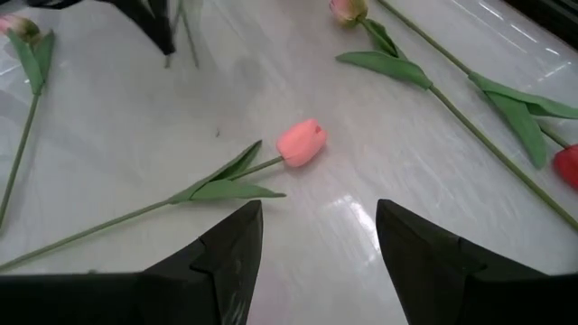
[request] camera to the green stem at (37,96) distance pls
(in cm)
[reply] The distance from the camera to the green stem at (37,96) is 37.0 cm.
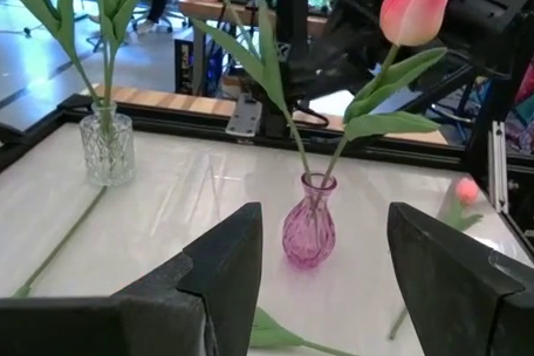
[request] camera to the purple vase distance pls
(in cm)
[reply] The distance from the camera to the purple vase is 39.9 cm.
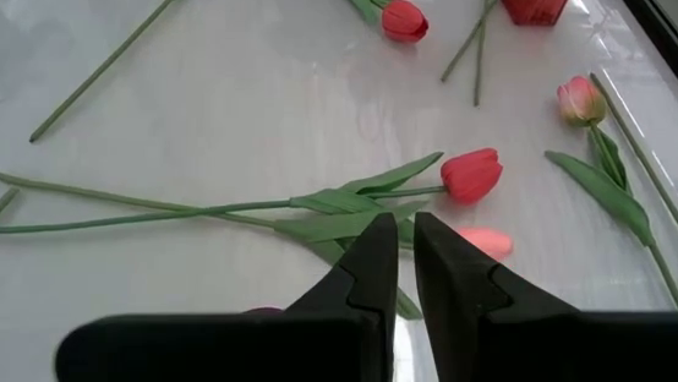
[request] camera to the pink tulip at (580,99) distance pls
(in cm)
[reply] The distance from the camera to the pink tulip at (580,99) is 34.5 cm.
